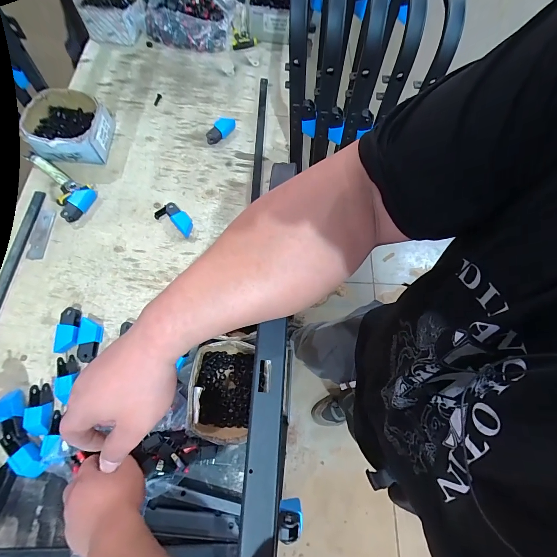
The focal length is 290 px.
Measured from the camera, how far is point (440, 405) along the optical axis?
27.4 cm

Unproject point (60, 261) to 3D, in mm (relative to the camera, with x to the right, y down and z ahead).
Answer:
(-499, -40, 656)

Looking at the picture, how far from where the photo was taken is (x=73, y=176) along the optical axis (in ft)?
2.452

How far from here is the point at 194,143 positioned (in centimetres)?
82.2

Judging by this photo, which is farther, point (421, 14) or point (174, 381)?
point (421, 14)

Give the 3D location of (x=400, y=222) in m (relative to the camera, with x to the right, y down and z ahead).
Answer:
(0.102, -0.047, 0.240)

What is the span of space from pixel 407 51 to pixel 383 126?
1.161ft

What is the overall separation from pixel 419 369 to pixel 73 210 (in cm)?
77.8

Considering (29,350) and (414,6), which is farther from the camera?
(29,350)

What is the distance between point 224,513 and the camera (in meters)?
0.496

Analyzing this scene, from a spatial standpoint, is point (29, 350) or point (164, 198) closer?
point (29, 350)

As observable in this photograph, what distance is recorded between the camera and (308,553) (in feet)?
3.684

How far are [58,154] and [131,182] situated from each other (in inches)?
6.89

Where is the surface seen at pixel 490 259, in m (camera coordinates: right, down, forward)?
(0.150, -0.014, 0.203)

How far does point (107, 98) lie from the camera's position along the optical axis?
0.883 m

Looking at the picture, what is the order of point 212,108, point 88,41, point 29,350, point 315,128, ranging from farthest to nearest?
point 88,41
point 212,108
point 315,128
point 29,350

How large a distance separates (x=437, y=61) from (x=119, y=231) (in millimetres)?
719

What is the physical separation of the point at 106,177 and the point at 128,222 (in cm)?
16.6

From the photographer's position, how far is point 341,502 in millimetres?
1187

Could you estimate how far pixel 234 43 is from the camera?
1.167 meters

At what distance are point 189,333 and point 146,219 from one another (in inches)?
22.09

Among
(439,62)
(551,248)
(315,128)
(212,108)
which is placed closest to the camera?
(551,248)

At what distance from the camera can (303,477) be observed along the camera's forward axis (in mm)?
1202
